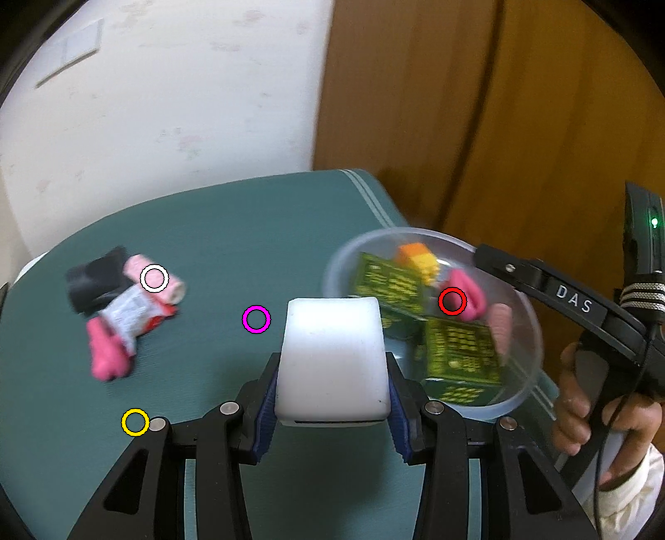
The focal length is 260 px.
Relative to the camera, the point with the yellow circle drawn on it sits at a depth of 0.140 meters.
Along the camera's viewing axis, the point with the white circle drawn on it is 0.202 meters out.
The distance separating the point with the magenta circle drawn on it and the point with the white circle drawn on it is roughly 0.112 meters.
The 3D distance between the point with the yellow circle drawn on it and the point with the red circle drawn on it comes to 0.301 meters.
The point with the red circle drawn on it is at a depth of 0.222 meters.
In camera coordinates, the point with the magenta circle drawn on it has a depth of 0.226 meters.
